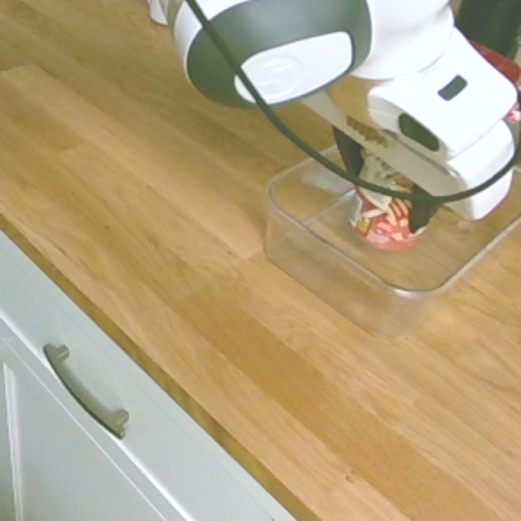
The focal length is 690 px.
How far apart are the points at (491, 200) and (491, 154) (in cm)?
4.2
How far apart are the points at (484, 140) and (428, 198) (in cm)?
10.1
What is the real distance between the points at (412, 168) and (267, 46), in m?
0.202
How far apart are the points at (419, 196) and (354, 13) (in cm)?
22.8
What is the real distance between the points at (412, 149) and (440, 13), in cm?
11.7
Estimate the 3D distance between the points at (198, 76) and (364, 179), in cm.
29.2
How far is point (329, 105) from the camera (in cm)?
56.5
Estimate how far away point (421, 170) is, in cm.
51.1
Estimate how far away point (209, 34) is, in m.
0.385
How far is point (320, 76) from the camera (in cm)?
40.4
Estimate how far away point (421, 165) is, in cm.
50.7
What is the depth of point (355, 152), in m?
0.603
